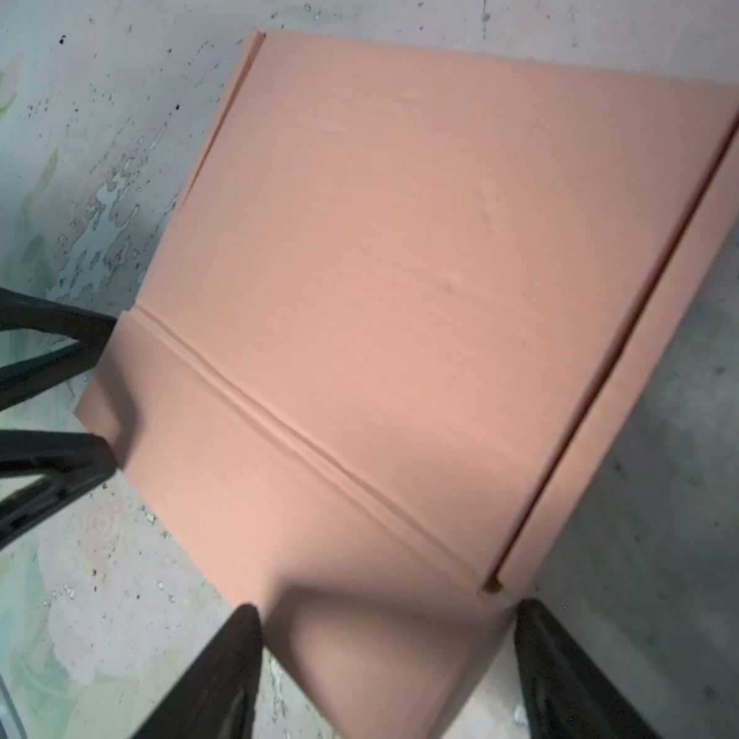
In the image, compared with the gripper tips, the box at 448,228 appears higher.
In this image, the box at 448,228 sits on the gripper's right.
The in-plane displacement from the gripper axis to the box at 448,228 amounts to 0.017 m to the right and 0.074 m up.
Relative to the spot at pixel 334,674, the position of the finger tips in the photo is higher.
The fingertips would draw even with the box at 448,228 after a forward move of 0.041 m.
